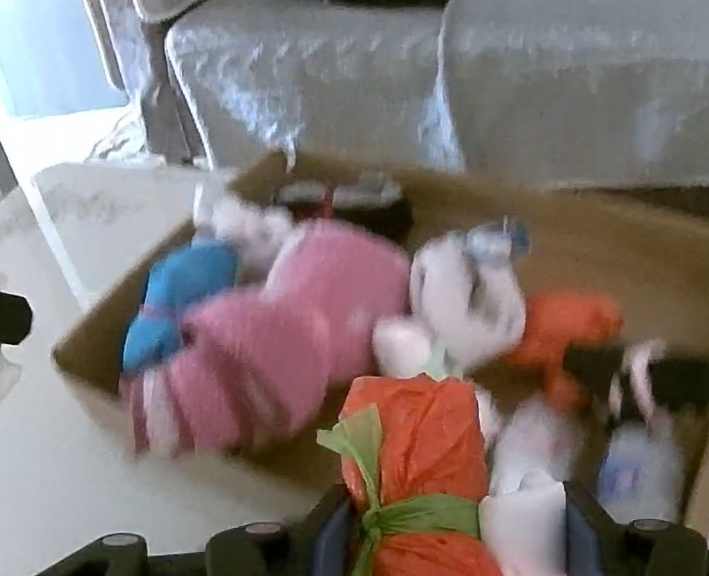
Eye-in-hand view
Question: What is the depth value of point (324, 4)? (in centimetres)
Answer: Approximately 116.5 centimetres.

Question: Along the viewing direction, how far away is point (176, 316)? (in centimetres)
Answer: Roughly 32.0 centimetres.

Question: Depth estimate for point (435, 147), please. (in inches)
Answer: 44.2 inches.

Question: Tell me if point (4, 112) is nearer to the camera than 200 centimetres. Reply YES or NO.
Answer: NO

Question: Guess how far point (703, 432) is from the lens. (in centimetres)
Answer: Close to 23.6 centimetres.

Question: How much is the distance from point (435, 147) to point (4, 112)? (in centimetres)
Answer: Roughly 210.7 centimetres in a straight line.

